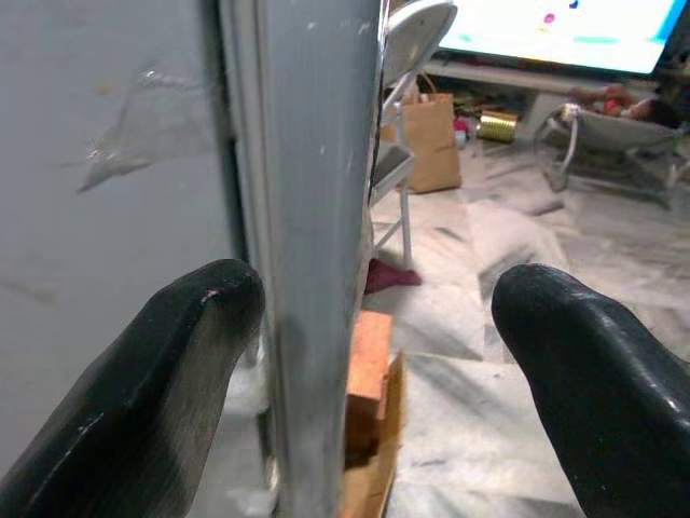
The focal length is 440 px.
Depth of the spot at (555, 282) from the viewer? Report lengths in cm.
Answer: 8 cm
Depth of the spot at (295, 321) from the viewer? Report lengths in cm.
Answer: 20 cm
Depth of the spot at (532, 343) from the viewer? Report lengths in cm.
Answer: 9 cm
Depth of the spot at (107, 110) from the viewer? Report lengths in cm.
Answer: 13 cm
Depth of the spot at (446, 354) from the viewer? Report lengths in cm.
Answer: 106 cm
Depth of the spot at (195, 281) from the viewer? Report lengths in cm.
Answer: 8 cm
